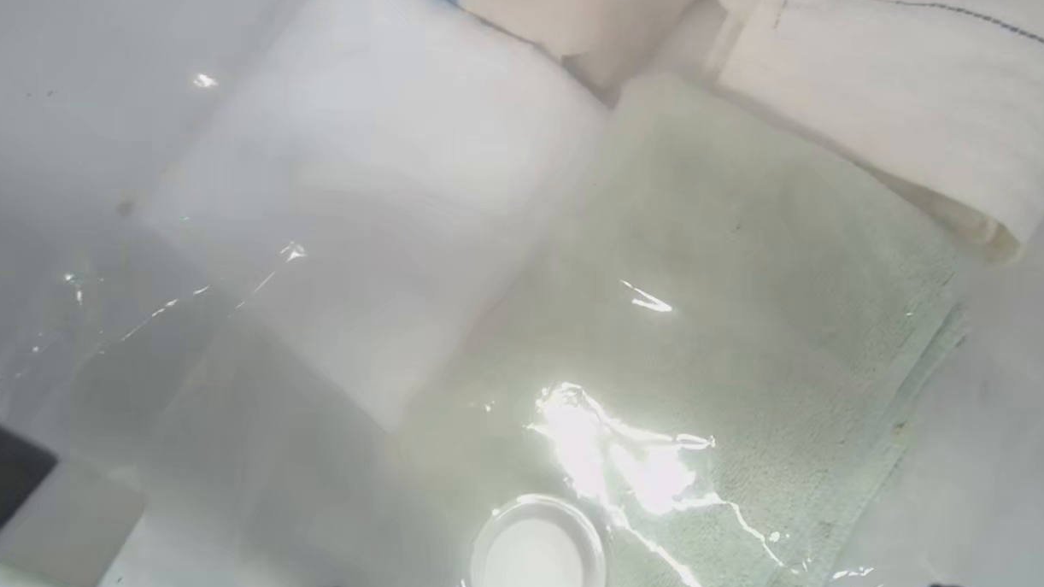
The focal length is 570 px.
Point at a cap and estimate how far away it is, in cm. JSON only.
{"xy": [536, 580], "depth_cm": 22.5}
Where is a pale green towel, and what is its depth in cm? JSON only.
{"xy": [761, 303], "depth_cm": 23.6}
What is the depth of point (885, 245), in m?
0.236
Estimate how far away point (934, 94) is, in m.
0.256
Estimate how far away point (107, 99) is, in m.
0.344
